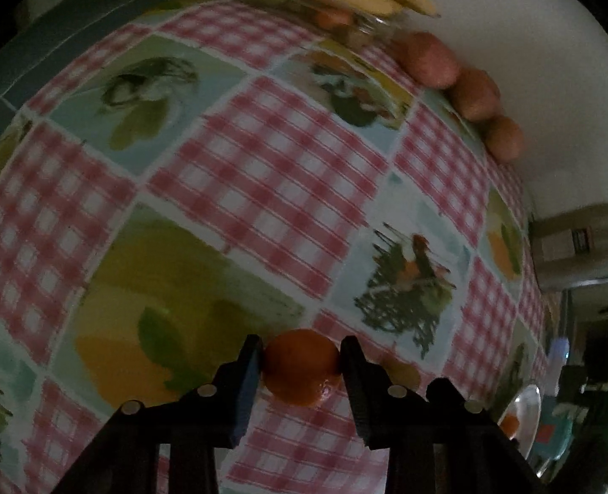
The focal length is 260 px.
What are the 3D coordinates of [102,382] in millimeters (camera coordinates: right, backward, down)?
(-108, -93, 69)

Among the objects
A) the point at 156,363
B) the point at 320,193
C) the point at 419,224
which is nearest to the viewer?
the point at 156,363

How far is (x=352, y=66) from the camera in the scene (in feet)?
0.69

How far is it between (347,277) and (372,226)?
0.04 meters

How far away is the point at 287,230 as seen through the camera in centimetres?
15.1

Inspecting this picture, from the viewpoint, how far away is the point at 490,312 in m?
0.21

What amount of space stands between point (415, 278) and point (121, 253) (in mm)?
192

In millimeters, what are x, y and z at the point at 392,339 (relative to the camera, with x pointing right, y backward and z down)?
(61, -162, 62)

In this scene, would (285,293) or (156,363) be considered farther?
(285,293)

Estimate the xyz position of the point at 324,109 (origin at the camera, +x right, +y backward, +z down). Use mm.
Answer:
(16, -181, -107)

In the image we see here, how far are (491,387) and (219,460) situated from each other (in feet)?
0.91

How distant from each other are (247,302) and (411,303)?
0.12 metres

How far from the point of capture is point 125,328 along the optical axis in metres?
0.11

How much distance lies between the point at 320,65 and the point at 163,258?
0.669 feet

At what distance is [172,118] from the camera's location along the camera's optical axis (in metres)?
0.14

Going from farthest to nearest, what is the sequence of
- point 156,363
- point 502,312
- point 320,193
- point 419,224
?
point 502,312 → point 419,224 → point 320,193 → point 156,363

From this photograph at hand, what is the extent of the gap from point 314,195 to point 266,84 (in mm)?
98

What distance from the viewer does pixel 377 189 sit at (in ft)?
0.60

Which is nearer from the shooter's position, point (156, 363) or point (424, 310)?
point (156, 363)

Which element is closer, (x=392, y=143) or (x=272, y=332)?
(x=272, y=332)

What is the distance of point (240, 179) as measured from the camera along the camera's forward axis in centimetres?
14.7

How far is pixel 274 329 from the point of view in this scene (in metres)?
0.14

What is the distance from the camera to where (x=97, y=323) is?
0.10m
